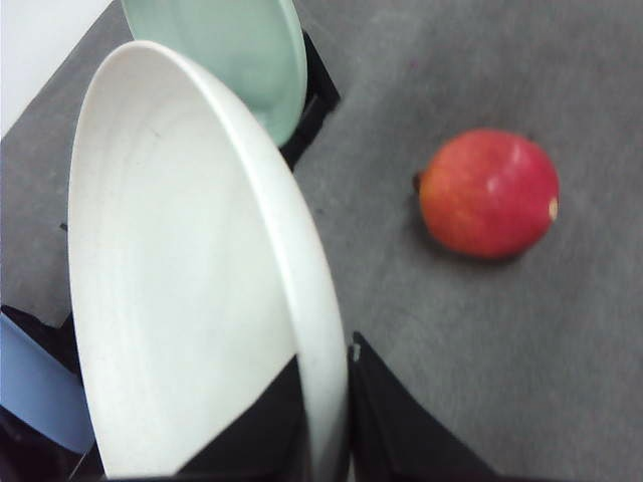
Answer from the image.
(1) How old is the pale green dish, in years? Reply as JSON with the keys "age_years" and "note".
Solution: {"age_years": null, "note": "The photo can't show how old the dish is."}
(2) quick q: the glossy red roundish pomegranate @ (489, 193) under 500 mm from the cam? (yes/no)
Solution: Yes
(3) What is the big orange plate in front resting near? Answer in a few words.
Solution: That plate is white, not orange.
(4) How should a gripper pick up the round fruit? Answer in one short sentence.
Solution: Grip it gently around its sides so that the skin isn't bruised or split.
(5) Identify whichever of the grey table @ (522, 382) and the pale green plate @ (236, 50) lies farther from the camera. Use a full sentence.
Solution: Of the grey table @ (522, 382) and the pale green plate @ (236, 50), the one sitting further away is the pale green plate.
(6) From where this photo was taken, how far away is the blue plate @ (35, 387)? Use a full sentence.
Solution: The estimated depth of the blue plate @ (35, 387) from the camera is 337 mm.
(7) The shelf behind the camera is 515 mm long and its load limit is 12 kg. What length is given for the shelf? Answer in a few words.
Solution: 515 mm
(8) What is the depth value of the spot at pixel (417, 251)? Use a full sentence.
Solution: The spot at pixel (417, 251) has a depth from the camera of 327 mm.
